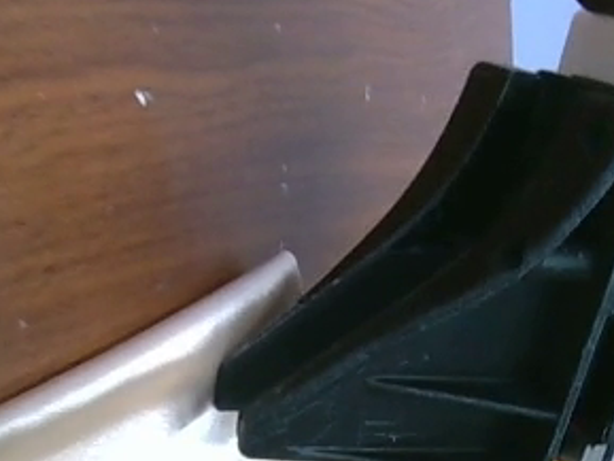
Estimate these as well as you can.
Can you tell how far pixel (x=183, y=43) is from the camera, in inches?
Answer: 8.9 in
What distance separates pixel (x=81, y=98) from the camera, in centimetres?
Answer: 18.6 cm
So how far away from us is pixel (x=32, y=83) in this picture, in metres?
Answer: 0.172 m
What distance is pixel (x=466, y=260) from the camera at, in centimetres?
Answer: 19.9 cm
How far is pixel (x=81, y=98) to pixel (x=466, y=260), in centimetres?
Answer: 9.5 cm
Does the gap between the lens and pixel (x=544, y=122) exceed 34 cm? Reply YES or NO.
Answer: NO
